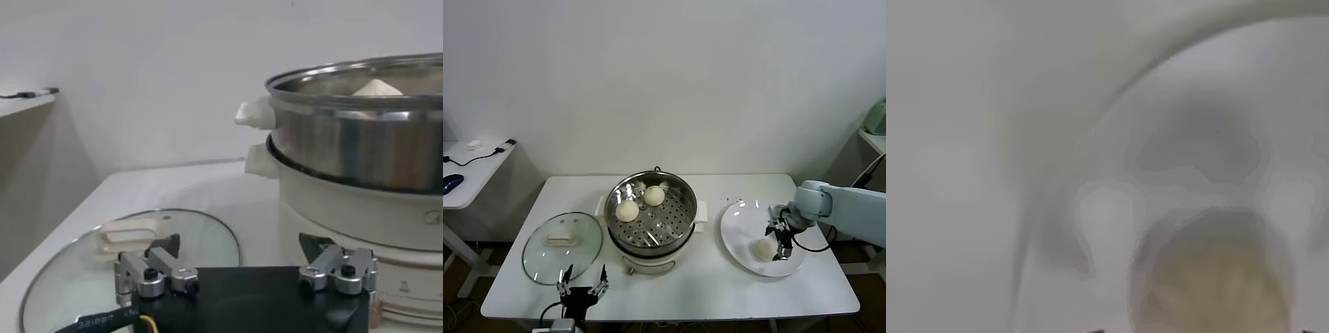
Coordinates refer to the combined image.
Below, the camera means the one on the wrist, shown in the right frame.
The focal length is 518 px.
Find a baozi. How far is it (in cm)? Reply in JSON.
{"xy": [1214, 298], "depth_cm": 27.1}
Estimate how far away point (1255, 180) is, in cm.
27.3
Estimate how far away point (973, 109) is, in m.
0.27
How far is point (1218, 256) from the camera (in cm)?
27.1
